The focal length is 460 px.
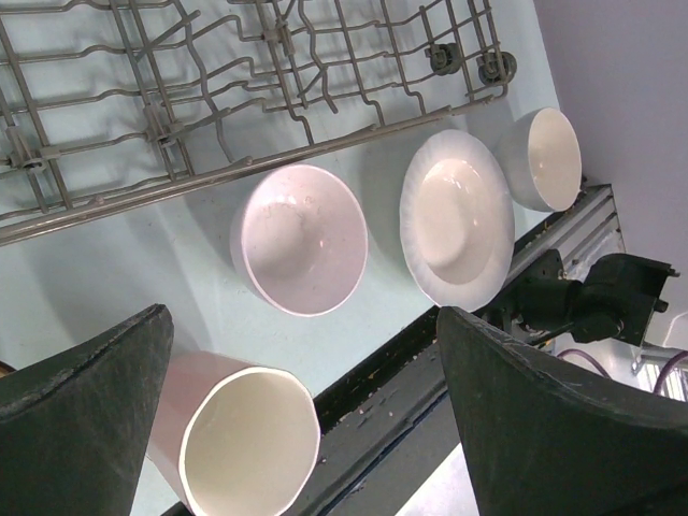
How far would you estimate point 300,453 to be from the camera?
0.857 feet

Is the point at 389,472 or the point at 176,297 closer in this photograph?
the point at 176,297

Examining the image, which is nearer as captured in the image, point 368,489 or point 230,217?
point 230,217

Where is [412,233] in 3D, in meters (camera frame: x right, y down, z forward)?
(0.063, -0.023, 0.438)

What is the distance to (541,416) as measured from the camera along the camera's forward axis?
3.37 inches

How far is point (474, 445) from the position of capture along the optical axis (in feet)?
0.39

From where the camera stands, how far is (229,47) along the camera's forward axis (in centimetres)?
35.2

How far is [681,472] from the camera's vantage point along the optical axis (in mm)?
56

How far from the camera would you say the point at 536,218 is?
638mm

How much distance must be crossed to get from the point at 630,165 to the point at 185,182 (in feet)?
2.34

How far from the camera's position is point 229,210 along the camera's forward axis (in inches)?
13.83

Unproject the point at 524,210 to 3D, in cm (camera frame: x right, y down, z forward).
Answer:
(23.1, -6.2, 61.4)

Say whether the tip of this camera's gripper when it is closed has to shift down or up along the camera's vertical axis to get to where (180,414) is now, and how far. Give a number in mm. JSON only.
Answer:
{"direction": "down", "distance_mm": 60}

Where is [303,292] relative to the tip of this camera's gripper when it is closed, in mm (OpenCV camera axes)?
(-18, 9, 211)

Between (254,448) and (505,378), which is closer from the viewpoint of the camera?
(505,378)

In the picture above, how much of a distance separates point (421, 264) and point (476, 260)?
97 millimetres

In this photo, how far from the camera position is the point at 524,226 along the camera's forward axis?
61.5 centimetres

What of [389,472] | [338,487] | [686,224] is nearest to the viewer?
[338,487]

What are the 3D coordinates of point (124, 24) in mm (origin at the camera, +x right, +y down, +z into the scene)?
(-151, -160, 303)

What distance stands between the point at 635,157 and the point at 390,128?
0.53 meters

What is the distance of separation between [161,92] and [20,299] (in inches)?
6.49

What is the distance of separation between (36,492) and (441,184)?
0.46 meters

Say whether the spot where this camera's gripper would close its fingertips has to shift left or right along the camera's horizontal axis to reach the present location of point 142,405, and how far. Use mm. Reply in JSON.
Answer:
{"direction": "left", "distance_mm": 39}

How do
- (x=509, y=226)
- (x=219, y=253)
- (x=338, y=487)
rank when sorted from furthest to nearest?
(x=509, y=226)
(x=338, y=487)
(x=219, y=253)

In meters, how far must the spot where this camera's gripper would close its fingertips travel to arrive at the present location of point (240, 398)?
0.17

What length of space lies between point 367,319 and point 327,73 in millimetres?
227

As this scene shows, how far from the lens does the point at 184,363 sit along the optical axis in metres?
0.28
